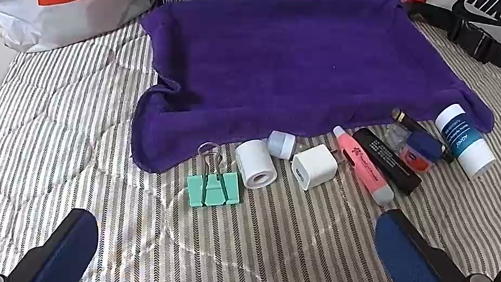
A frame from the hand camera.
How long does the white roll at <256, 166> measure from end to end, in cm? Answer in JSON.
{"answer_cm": 4.0}
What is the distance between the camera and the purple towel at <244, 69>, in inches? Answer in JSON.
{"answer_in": 14.7}
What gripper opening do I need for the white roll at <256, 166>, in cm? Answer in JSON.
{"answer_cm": 2.8}
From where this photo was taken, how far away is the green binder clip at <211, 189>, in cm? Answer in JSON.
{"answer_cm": 26.7}
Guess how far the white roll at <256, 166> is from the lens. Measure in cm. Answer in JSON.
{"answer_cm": 26.4}
